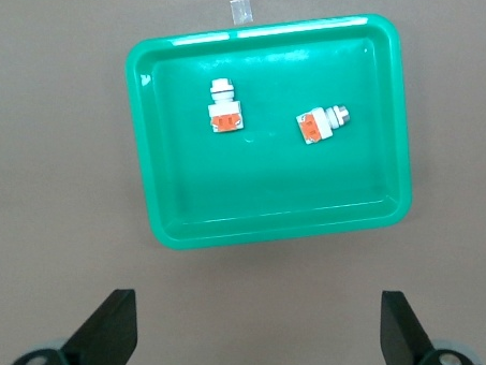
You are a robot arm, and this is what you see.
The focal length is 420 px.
- What depth does the camera see the green tray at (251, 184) at? Measure in mm.
= 554
- For the next grasp on the green tray, shift left or shift right?
= left
